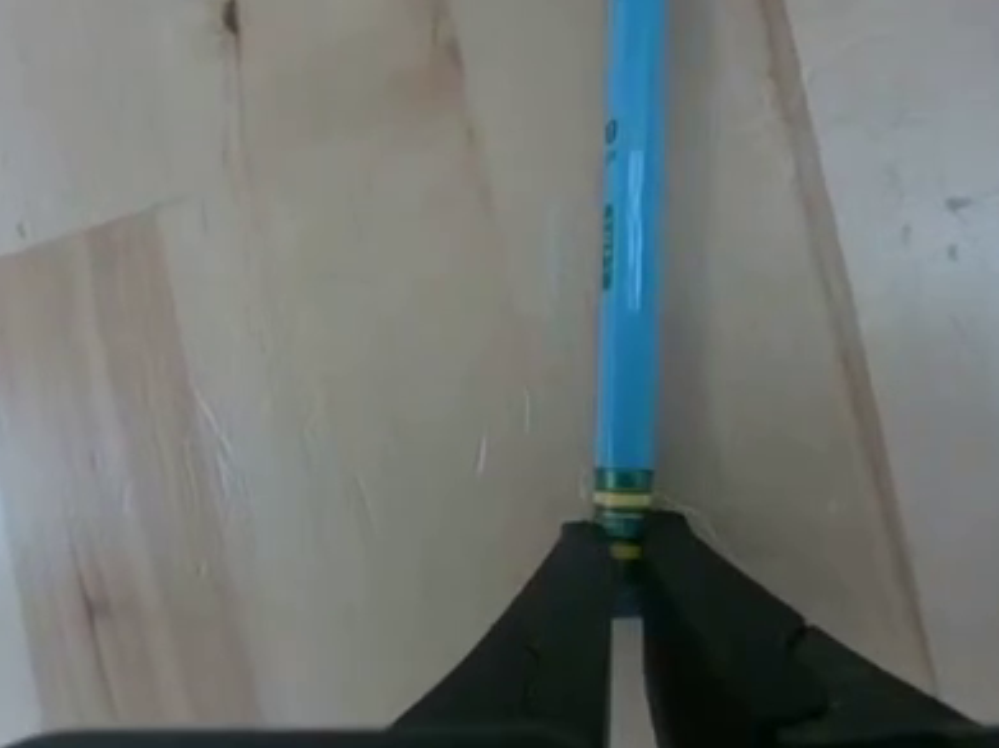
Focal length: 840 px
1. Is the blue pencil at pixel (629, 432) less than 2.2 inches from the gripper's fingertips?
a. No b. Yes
b
